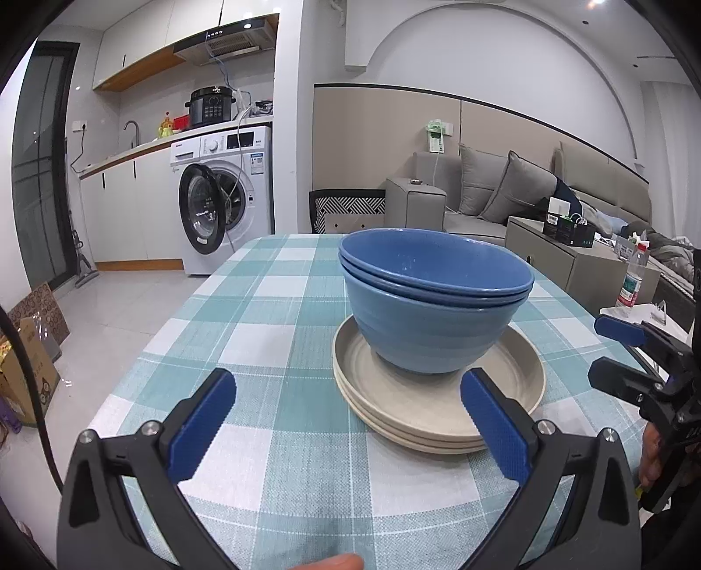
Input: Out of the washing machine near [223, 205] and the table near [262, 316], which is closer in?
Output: The table
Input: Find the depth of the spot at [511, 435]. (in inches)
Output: Around 2.6 inches
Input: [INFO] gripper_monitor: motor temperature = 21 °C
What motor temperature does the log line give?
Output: The log line gives a motor temperature of 21 °C.
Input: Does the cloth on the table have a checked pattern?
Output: Yes, the cloth on the table is checked.
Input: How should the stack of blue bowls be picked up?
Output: Grip the stack gently from both sides and lift it straight up so the bowls stay nested and level.
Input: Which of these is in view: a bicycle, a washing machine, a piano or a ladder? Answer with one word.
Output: Washing-machine
